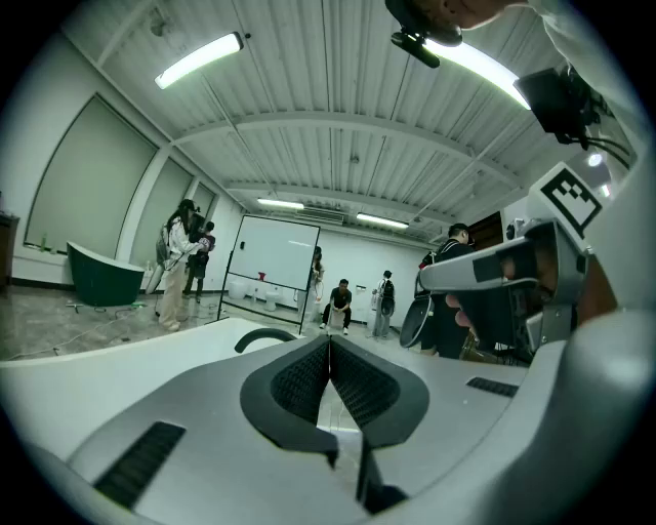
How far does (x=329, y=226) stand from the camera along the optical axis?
15.958ft

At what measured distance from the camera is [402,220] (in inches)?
165.27

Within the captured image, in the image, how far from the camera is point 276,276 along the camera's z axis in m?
2.413

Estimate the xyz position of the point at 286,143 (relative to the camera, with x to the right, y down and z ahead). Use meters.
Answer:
(-0.685, -1.977, 2.162)

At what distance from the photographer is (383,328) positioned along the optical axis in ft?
13.438

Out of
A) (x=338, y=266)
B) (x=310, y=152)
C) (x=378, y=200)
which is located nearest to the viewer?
(x=310, y=152)

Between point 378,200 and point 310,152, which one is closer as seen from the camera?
point 310,152

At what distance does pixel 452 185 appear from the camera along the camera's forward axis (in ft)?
7.692

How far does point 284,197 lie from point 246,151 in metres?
1.726

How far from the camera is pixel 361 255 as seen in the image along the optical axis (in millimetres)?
5117

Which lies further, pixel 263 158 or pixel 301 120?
pixel 263 158

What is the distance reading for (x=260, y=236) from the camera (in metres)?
2.446

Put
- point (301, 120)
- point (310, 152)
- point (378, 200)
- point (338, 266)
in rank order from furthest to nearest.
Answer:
point (338, 266) > point (378, 200) > point (310, 152) > point (301, 120)

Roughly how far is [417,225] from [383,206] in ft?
5.133

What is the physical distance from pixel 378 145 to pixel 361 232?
3020mm

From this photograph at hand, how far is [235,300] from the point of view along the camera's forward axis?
424.1 cm

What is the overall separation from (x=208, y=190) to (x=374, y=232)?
506.5cm

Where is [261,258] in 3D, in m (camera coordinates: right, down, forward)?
(-1.078, -0.049, 2.423)

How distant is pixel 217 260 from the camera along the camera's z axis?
419.8 cm

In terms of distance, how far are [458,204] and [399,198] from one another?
144.1 centimetres

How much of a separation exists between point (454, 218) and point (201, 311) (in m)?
6.549

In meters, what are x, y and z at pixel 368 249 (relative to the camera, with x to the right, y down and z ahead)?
(1.376, -0.415, 5.134)

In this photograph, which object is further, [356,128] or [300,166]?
[300,166]
